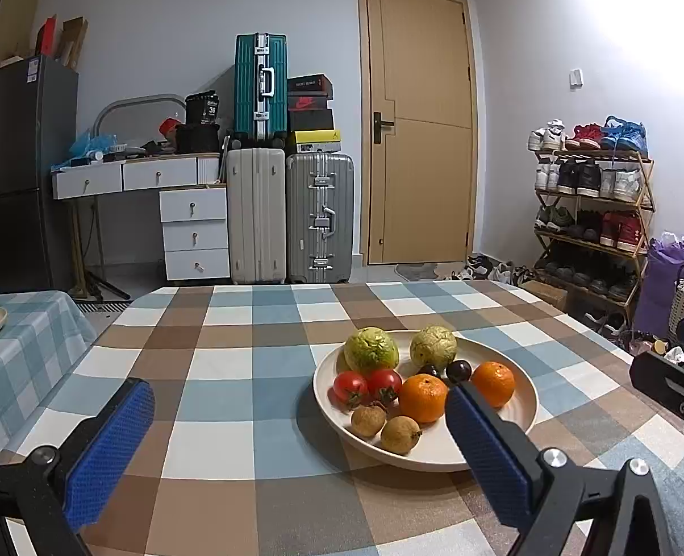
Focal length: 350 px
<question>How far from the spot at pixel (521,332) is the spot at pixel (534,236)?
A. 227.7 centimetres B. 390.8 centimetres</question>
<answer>A. 227.7 centimetres</answer>
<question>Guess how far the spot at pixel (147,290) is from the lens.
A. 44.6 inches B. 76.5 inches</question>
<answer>B. 76.5 inches</answer>
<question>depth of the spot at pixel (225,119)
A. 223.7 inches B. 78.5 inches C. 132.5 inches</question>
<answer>B. 78.5 inches</answer>
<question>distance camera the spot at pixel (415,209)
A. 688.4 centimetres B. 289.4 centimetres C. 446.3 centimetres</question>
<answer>B. 289.4 centimetres</answer>
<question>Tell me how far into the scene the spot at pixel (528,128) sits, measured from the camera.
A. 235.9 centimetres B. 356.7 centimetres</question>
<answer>A. 235.9 centimetres</answer>
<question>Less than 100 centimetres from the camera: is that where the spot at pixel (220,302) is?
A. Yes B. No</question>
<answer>A. Yes</answer>
